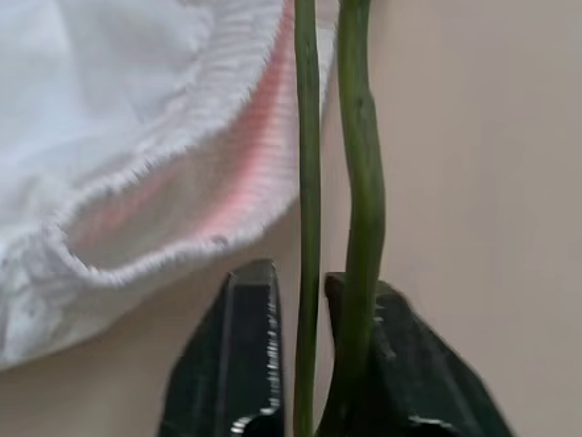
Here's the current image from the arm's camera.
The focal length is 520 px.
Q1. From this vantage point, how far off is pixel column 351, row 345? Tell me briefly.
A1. Its depth is about 6.9 cm.

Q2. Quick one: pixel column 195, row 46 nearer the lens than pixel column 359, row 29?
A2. no

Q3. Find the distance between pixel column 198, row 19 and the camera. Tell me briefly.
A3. That's 15.7 cm.

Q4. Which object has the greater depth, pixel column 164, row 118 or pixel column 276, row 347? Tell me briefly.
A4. Pixel column 164, row 118 is further away.

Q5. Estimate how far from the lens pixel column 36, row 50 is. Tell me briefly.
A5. Looks like 14.5 cm.

